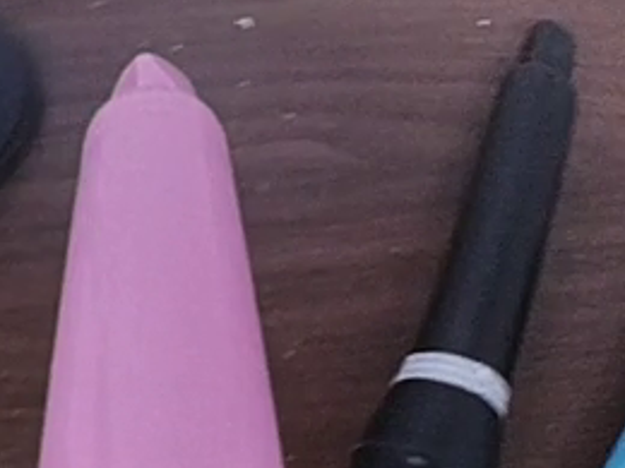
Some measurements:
Does the gap between the lens and pixel <606, 382> exceed 20 centimetres? (Y/N) Answer: Y
What's the camera's distance to pixel <241, 339>, in cm? Answer: ~11.4 centimetres
Work out how far pixel <152, 409> is from the camera's viewpoint. In cm, please. Answer: ~9.6 centimetres
Depth of pixel <22, 207> from the viewer, in cm? Answer: ~30.3 centimetres
